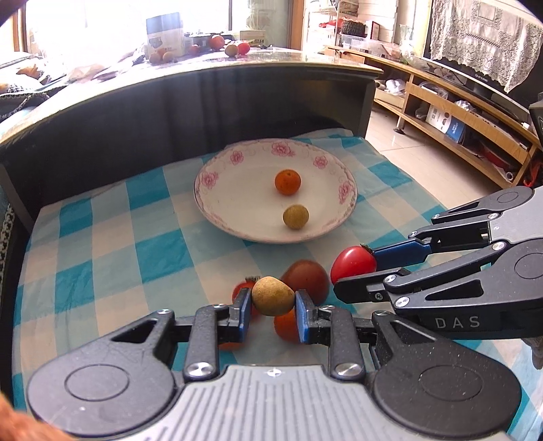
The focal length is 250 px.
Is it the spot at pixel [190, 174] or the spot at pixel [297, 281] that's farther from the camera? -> spot at pixel [190, 174]
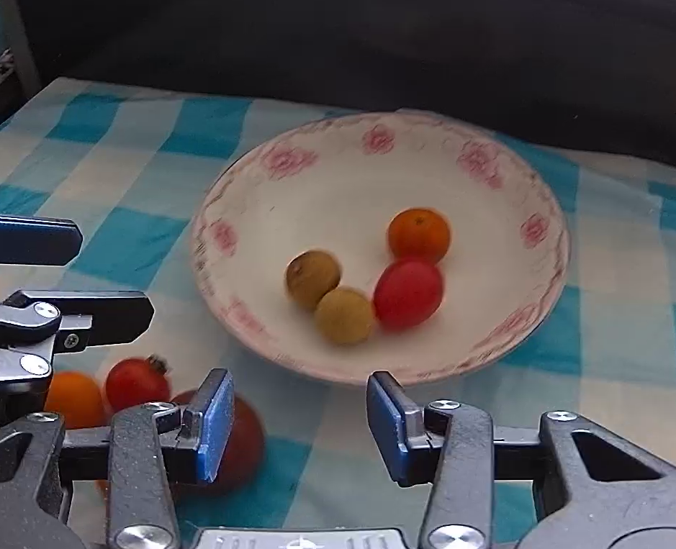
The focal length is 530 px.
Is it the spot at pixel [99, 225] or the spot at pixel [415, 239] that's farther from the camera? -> spot at pixel [99, 225]
